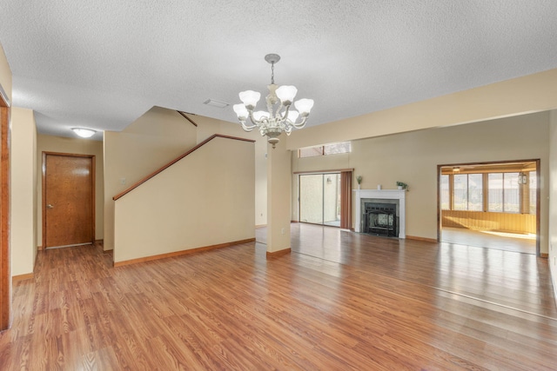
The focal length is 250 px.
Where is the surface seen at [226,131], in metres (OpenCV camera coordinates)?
(-1.65, -1.72, 7.95)

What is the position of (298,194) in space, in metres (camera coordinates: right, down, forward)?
(0.80, 0.36, 10.22)

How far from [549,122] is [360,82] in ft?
15.6

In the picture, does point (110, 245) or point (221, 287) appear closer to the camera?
point (221, 287)

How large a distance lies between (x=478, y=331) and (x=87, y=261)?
6092 mm

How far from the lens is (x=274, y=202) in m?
5.27

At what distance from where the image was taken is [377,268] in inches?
174

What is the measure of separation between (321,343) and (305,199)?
26.4 ft

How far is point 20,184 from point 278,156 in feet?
14.4

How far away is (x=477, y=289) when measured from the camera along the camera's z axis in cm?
346

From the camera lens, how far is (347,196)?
27.7 feet

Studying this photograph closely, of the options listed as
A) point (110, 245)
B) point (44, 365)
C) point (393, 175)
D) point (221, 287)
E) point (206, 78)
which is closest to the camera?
point (44, 365)

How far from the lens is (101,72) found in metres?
2.68

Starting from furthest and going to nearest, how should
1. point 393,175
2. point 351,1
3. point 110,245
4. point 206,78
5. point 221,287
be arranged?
point 393,175 > point 110,245 > point 221,287 > point 206,78 > point 351,1

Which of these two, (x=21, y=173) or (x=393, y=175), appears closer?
(x=21, y=173)

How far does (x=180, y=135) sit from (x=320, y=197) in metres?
5.62

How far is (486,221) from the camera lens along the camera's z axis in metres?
8.38

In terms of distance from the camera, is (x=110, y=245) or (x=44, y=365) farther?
(x=110, y=245)

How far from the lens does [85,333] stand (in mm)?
2424

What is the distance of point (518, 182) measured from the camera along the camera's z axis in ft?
26.2

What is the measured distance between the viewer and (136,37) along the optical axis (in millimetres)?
2045

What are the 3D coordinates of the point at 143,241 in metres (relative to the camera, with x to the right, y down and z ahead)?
(-2.59, 1.06, 4.77)

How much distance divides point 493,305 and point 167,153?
685cm
